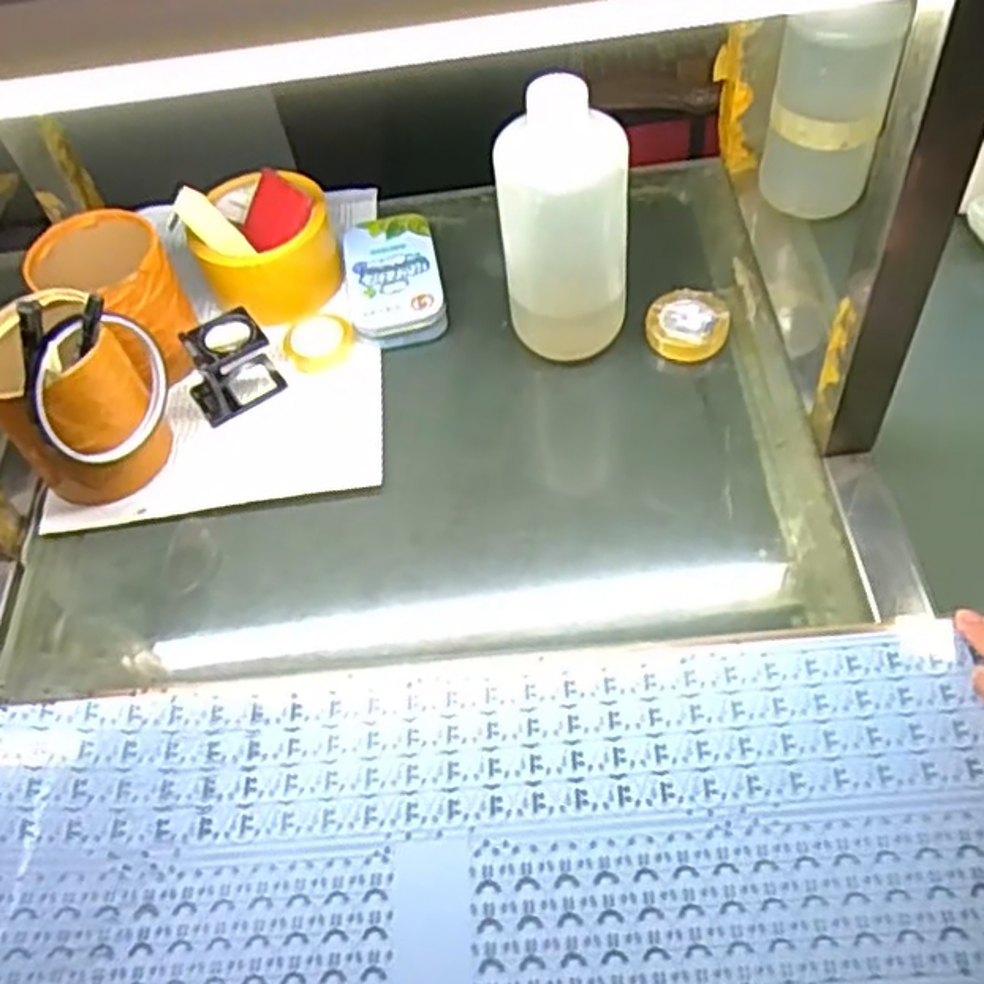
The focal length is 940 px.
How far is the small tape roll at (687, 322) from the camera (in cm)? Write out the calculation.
Opposite edges: (644, 326), (730, 326)
Real size: about 5.6 cm
Size in the image = 730 - 644 = 86 px
Distance from the camera = focal length * real size / size in the image = 940 * 5.6 / 86 = 61.2 cm
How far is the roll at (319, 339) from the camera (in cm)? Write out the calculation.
Opposite edges: (283, 342), (354, 342)
Real size: about 4.8 cm
Size in the image = 354 - 283 = 71 px
Distance from the camera = focal length * real size / size in the image = 940 * 4.8 / 71 = 63.5 cm
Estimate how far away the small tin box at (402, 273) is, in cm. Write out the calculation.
Opposite edges: (378, 218), (404, 347)
Real size: about 9.2 cm
Size in the image = sqrt((404 - 378)^2 + (347 - 218)^2) = 132 px
Distance from the camera = focal length * real size / size in the image = 940 * 9.2 / 132 = 65.5 cm
